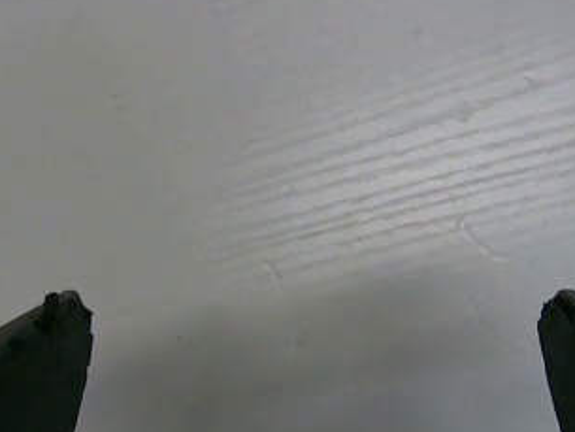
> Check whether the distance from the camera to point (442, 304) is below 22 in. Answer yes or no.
Yes
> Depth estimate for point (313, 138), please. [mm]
Estimated at 233 mm.
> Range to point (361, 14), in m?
I'd say 0.23 m.
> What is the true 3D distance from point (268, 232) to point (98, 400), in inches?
3 in
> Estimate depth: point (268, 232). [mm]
About 233 mm from the camera.
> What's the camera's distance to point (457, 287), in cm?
Roughly 23 cm.
